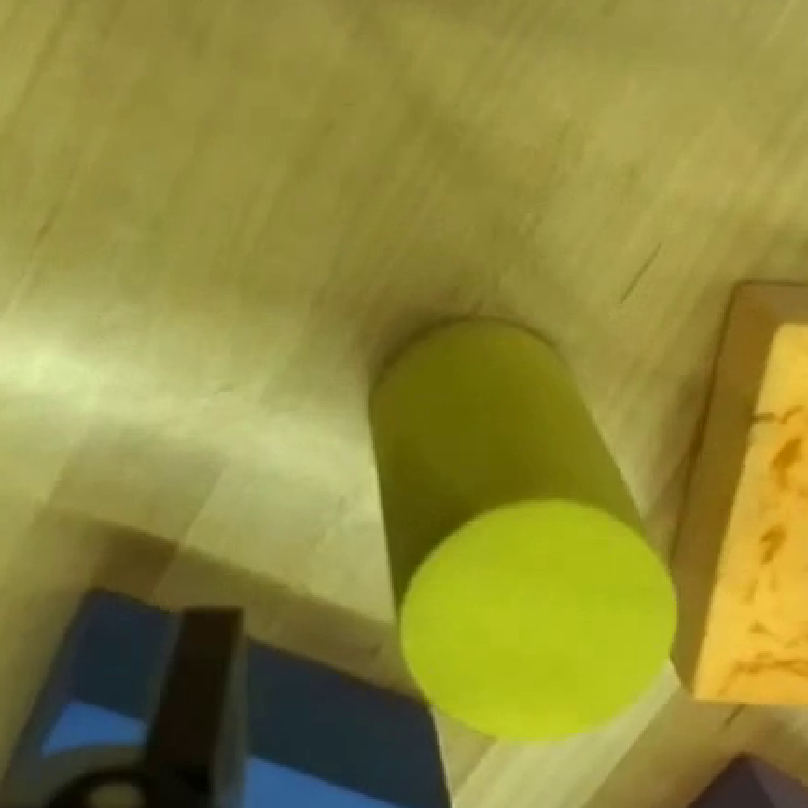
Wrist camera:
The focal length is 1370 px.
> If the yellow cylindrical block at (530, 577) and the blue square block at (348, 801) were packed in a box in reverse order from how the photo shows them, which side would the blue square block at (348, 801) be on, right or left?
right
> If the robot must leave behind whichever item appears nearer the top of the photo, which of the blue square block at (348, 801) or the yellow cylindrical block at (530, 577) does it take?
the blue square block
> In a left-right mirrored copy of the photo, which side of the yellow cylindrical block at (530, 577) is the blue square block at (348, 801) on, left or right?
right
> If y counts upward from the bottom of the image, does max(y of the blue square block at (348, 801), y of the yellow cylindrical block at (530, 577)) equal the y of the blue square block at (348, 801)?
no
